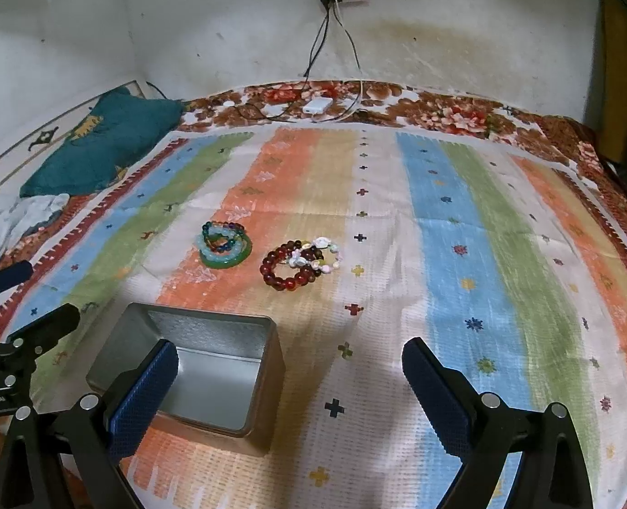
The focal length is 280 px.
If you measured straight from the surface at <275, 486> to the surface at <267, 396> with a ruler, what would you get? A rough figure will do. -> About 75 mm.
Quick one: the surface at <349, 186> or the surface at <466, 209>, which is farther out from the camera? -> The surface at <349, 186>.
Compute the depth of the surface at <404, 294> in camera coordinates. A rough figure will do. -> About 292 mm.
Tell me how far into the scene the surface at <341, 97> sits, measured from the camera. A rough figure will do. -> About 894 mm.
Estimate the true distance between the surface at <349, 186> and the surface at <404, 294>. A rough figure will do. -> About 249 mm.
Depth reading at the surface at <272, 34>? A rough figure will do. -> About 829 mm.
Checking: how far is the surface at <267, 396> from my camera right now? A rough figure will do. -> About 172 mm.
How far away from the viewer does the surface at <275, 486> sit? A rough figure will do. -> About 150 mm.
